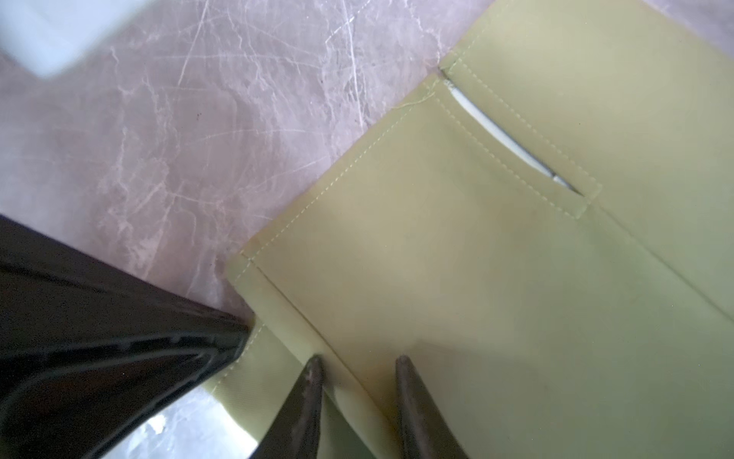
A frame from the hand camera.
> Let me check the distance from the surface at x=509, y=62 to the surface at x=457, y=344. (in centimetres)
12.6 centimetres
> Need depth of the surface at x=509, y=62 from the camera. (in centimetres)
12.5 centimetres
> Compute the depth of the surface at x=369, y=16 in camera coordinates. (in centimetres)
15.1 centimetres
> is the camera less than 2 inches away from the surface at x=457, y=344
No
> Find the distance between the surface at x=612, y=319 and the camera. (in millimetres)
100 millimetres
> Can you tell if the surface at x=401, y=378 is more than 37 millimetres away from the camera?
Yes
